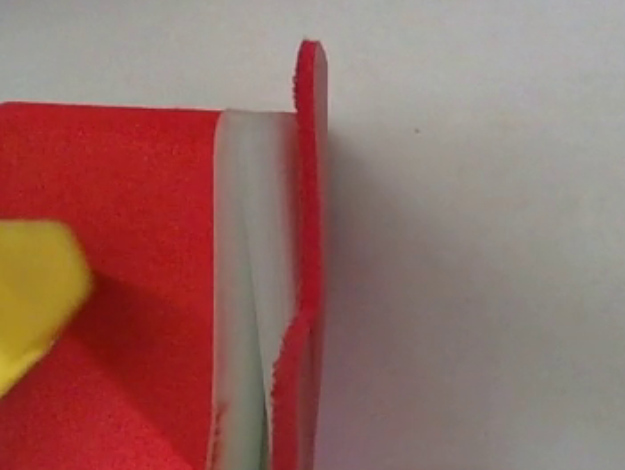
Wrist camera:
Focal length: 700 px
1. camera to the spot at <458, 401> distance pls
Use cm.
Approximately 14.1 centimetres
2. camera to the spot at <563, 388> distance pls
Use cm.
Approximately 13.1 centimetres
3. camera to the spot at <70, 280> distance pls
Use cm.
Approximately 13.5 centimetres
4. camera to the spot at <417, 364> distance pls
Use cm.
Approximately 14.6 centimetres
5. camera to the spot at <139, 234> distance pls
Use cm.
Approximately 14.5 centimetres
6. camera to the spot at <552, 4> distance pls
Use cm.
Approximately 13.1 centimetres
